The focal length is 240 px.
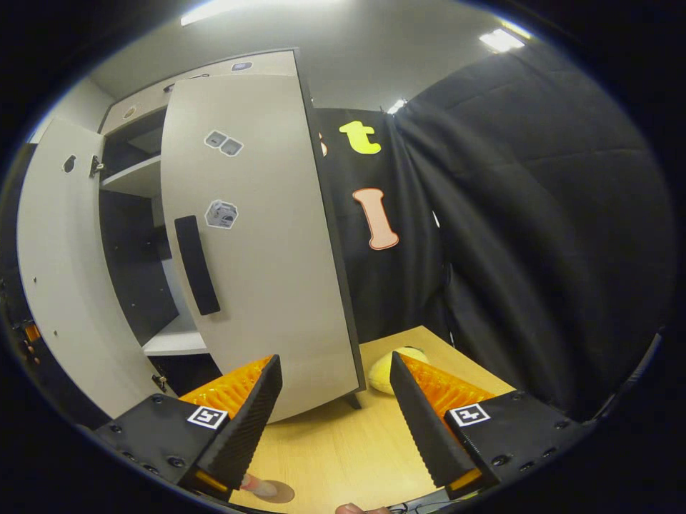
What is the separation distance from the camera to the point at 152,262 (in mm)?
569

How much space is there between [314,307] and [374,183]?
0.830m

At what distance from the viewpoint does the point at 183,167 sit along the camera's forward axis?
23.0 cm

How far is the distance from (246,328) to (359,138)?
111.2 cm

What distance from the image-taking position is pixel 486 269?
0.804 meters

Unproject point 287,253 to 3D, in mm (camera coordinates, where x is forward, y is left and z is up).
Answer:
(333, 82, 6)

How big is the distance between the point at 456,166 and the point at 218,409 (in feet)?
3.560

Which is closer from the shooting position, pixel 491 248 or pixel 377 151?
pixel 491 248

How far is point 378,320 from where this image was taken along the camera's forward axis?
0.947 m

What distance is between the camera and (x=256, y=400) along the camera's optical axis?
3.25 inches

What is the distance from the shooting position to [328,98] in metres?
1.129

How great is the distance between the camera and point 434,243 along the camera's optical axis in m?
1.060

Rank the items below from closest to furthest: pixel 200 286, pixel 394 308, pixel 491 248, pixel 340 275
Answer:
1. pixel 200 286
2. pixel 340 275
3. pixel 491 248
4. pixel 394 308

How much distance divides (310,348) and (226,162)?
1.194 feet

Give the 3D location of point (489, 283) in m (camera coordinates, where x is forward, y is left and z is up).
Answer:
(0.791, -0.604, -0.120)

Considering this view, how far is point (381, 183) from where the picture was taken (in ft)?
3.386

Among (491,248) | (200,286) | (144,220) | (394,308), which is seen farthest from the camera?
(394,308)

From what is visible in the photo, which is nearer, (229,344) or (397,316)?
(229,344)

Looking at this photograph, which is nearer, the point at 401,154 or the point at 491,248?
the point at 491,248

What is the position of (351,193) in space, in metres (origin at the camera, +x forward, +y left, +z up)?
(0.945, -0.037, 0.308)

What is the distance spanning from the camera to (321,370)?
1.243ft

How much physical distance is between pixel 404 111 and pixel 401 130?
14.2 cm

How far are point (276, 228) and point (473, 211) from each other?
0.843 metres
